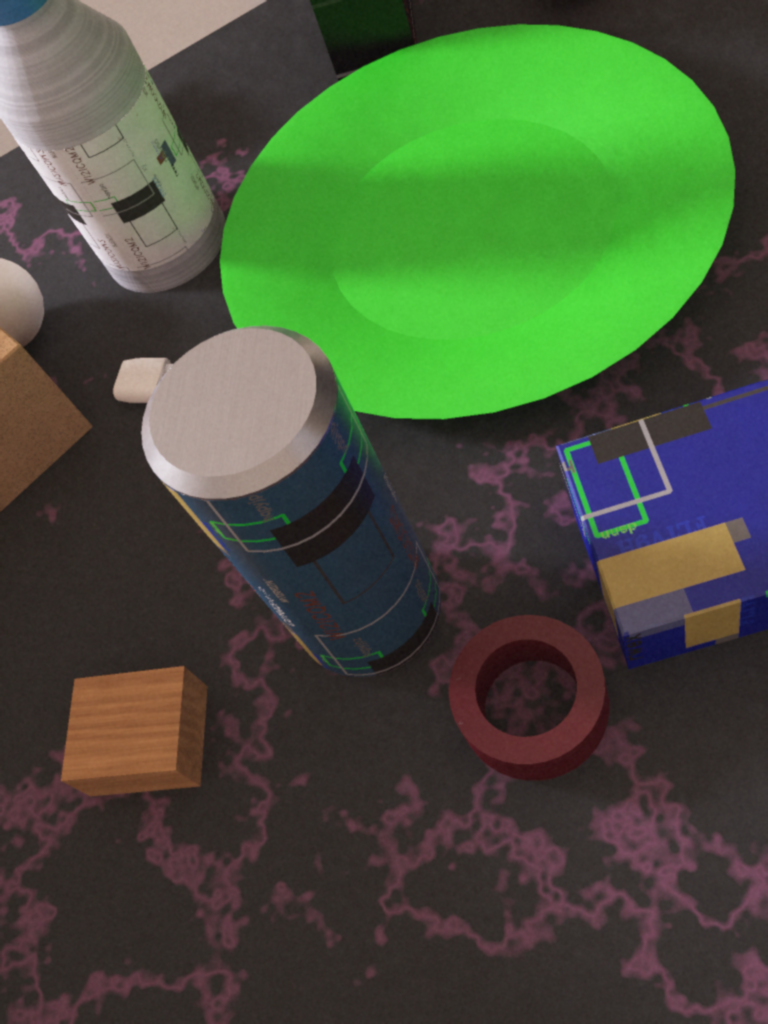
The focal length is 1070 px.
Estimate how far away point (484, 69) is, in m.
0.489
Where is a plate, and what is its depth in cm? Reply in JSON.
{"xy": [482, 217], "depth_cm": 45.6}
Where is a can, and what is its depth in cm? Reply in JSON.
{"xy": [294, 496], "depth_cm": 26.8}
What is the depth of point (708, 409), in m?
0.354
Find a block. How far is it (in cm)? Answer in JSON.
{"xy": [136, 732], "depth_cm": 36.1}
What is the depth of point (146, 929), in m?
0.349
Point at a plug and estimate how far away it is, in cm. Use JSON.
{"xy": [139, 378], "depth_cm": 45.5}
